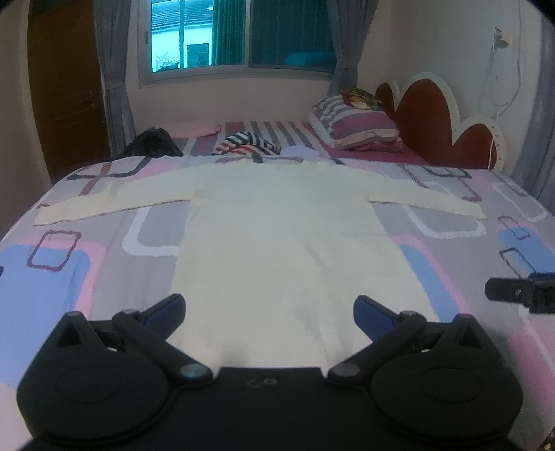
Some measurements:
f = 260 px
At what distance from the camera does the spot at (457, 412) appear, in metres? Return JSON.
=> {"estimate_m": 0.037}
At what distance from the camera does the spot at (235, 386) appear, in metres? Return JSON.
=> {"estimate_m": 0.055}
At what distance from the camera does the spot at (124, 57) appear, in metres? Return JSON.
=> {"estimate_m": 1.412}
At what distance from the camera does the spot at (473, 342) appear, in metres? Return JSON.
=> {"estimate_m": 0.070}
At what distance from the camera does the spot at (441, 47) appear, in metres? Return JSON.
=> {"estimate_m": 1.105}
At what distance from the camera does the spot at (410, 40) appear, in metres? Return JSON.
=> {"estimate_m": 1.375}
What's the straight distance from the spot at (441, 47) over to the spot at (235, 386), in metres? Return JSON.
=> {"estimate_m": 2.038}
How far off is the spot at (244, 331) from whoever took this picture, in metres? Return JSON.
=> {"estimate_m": 0.291}
